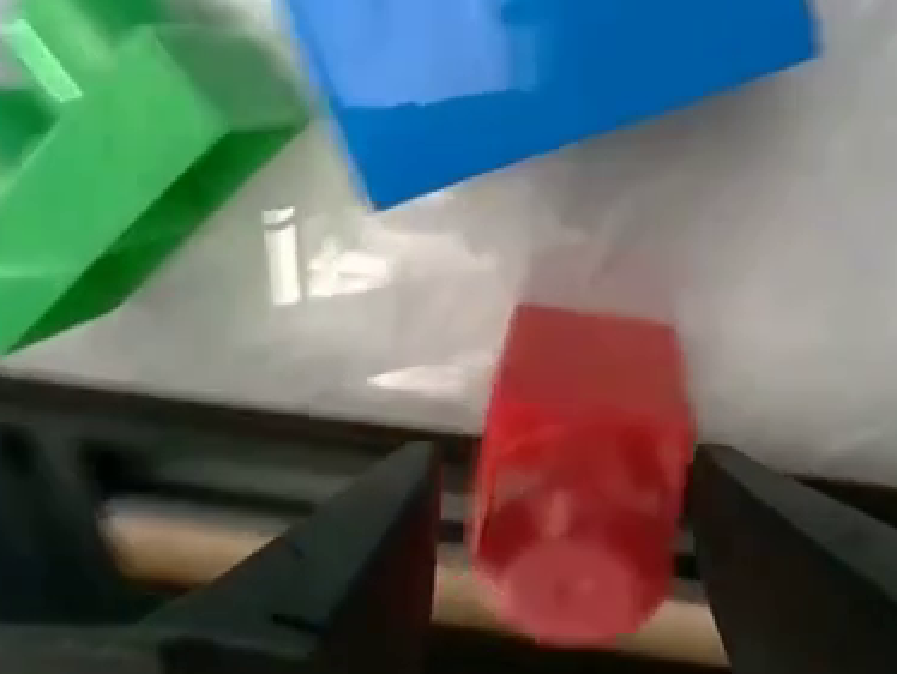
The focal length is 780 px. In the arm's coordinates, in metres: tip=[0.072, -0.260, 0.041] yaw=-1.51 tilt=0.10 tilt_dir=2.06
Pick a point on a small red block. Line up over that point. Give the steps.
Small red block: at (581, 461)
Going straight down, the gripper lands at: (544, 353)
Offset right in the image ≈ 0.006 m
Offset up in the image ≈ 0.010 m, after correcting for the viewing angle (in raw pixels, the point is below the landing spot)
Image right, in the arm's axes = (cos(yaw), sin(yaw)) = (cos(-1.51), sin(-1.51)) = (0.061, -0.998)
Image up, in the arm's axes = (-sin(yaw), cos(yaw)) = (0.998, 0.061)
Move = offset right × image right + offset up × image up = 0.006 × (0.061, -0.998) + 0.010 × (0.998, 0.061) = (0.010, -0.005) m
New position = tip + move = (0.072, -0.260) + (0.010, -0.005) = (0.082, -0.265) m
Length of the move = √(0.010² + (-0.005)²) = 0.011 m
Already lined up (within 0.02 m)? 0.011 < 0.02, so yes
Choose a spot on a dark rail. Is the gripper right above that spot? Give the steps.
Dark rail: at (58, 418)
Going straight down, the gripper lands at: (544, 353)
Offset right in the image ≈ -0.096 m
Offset up in the image ≈ -0.012 m
Image right, in the arm's axes = (cos(yaw), sin(yaw)) = (cos(-1.51), sin(-1.51)) = (0.061, -0.998)
Image up, in the arm's axes = (-sin(yaw), cos(yaw)) = (0.998, 0.061)
Move = offset right × image right + offset up × image up = -0.096 × (0.061, -0.998) + (-0.012) × (0.998, 0.061) = (-0.018, 0.095) m
New position = tip + move = (0.072, -0.260) + (-0.018, 0.095) = (0.054, -0.165) m
Length of the move = √((-0.018)² + 0.095²) = 0.097 m
Lined up (within 0.02 m)? 0.097 ≥ 0.02, so no
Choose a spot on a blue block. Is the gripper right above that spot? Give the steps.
Blue block: at (548, 25)
Going straight down, the gripper lands at: (544, 353)
Offset right in the image ≈ 0.000 m
Offset up in the image ≈ 0.059 m
Image right, in the arm's axes = (cos(yaw), sin(yaw)) = (cos(-1.51), sin(-1.51)) = (0.061, -0.998)
Image up, in the arm's axes = (-sin(yaw), cos(yaw)) = (0.998, 0.061)
Move = offset right × image right + offset up × image up = 0.000 × (0.061, -0.998) + 0.059 × (0.998, 0.061) = (0.059, 0.004) m
New position = tip + move = (0.072, -0.260) + (0.059, 0.004) = (0.131, -0.256) m
Length of the move = √(0.059² + 0.004²) = 0.059 m
Lined up (within 0.02 m)? 0.059 ≥ 0.02, so no
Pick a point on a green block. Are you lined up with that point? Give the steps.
Green block: at (92, 154)
Going straight down, the gripper lands at: (544, 353)
Offset right in the image ≈ -0.068 m
Offset up in the image ≈ 0.042 m
Image right, in the arm's axes = (cos(yaw), sin(yaw)) = (cos(-1.51), sin(-1.51)) = (0.061, -0.998)
Image up, in the arm's axes = (-sin(yaw), cos(yaw)) = (0.998, 0.061)
Move = offset right × image right + offset up × image up = -0.068 × (0.061, -0.998) + 0.042 × (0.998, 0.061) = (0.038, 0.070) m
New position = tip + move = (0.072, -0.260) + (0.038, 0.070) = (0.110, -0.190) m
Length of the move = √(0.038² + 0.070²) = 0.080 m
Lined up (within 0.02 m)? 0.080 ≥ 0.02, so no
